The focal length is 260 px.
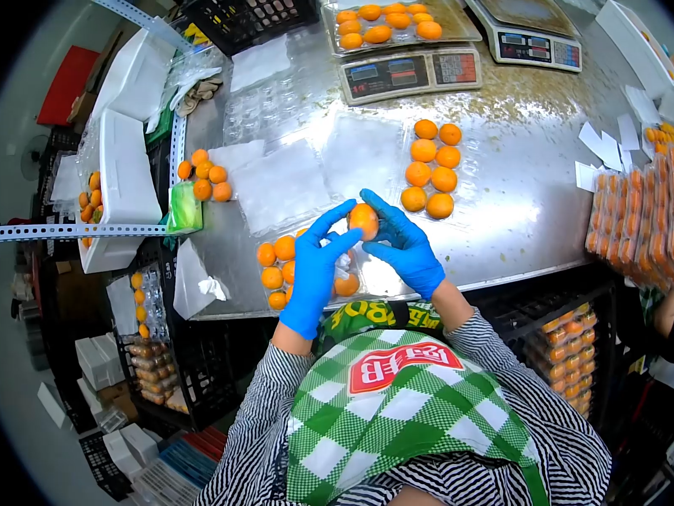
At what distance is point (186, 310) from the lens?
66.4 cm

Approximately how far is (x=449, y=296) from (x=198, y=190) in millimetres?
630

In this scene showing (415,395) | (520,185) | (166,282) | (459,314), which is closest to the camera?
(415,395)

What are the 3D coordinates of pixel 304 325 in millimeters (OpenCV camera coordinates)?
(-41, 89, 308)

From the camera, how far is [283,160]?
529 millimetres

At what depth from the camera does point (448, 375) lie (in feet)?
0.630

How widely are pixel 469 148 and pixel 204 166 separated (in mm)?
649

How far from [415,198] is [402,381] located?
1.200 feet

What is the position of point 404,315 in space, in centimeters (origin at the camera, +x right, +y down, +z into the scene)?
(11.7, 10.9, 43.2)

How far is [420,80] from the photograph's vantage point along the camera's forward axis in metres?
0.469

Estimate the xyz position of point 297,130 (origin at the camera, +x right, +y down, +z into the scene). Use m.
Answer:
(-0.102, -0.302, 0.584)

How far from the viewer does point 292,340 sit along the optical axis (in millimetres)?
318

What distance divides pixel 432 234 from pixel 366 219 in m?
0.243

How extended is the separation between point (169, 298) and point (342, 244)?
1.965 feet

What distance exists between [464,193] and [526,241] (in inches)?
7.16

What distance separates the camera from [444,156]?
0.458 meters

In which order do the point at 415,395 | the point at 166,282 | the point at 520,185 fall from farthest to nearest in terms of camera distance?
the point at 166,282 → the point at 520,185 → the point at 415,395

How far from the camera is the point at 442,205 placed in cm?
45.5

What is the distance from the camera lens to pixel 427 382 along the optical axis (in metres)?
0.175

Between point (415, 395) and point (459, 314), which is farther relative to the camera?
point (459, 314)

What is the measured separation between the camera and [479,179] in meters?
0.472

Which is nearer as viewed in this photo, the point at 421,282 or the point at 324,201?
the point at 421,282

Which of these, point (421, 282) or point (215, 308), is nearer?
point (421, 282)
